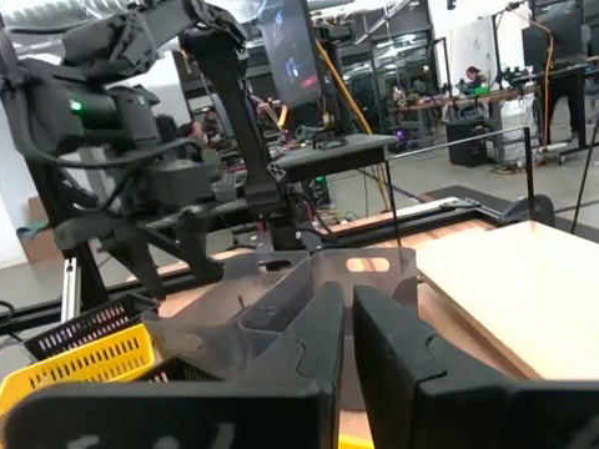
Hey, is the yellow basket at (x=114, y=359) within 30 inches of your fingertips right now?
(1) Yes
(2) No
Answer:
(1) Yes
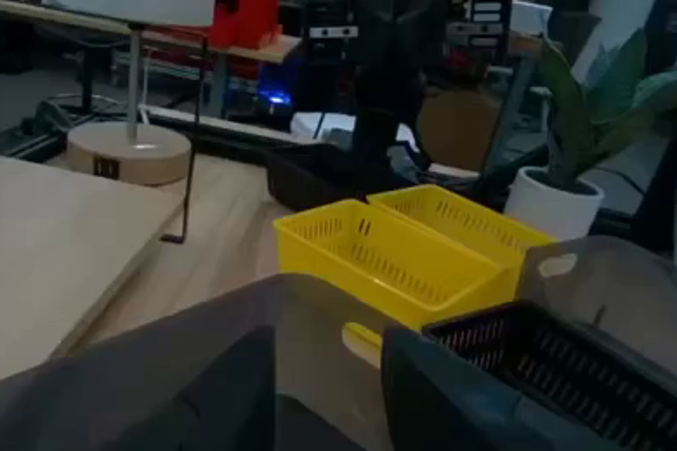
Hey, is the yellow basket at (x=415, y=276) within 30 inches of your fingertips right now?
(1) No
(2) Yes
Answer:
(2) Yes
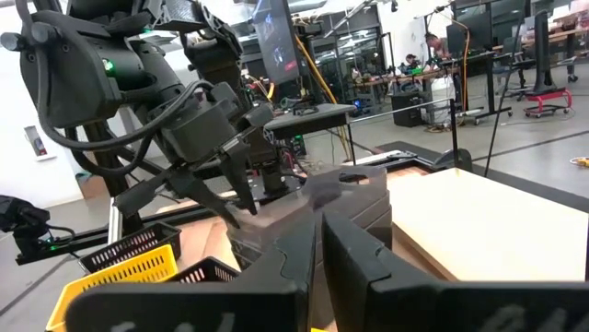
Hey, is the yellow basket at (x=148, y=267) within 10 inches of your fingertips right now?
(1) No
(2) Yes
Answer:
(1) No
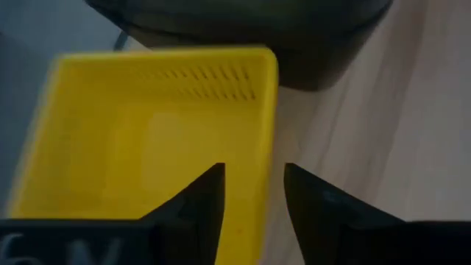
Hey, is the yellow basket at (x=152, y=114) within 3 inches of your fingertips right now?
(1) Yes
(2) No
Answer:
(2) No
